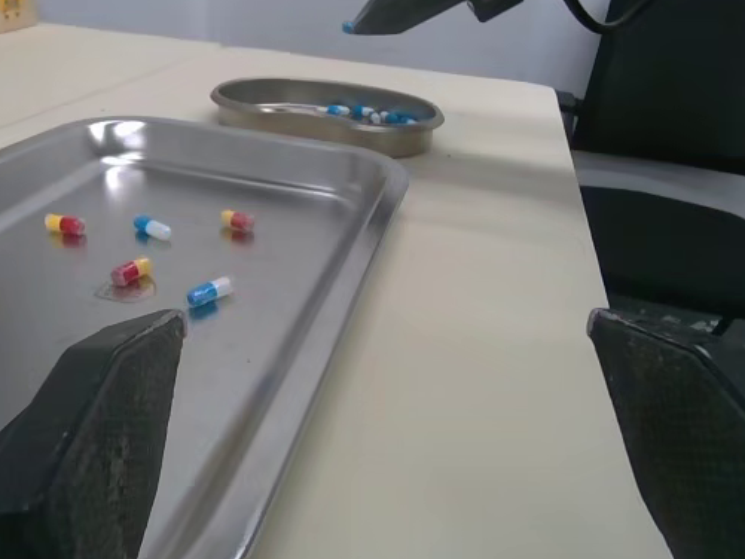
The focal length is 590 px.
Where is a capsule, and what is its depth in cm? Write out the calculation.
Location: (134, 271)
Opposite edges: (112, 281), (150, 262)
Apparent size = sqrt((150 - 112)^2 + (281 - 262)^2) = 42 px
Actual size ≈ 1.8 cm
Depth = focal length * actual size / apparent size = 590 * 1.8 / 42 = 25.3 cm
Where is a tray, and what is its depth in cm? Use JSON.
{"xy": [293, 94], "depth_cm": 50.2}
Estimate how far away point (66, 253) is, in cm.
26.9
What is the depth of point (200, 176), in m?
0.357
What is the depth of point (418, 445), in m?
0.185
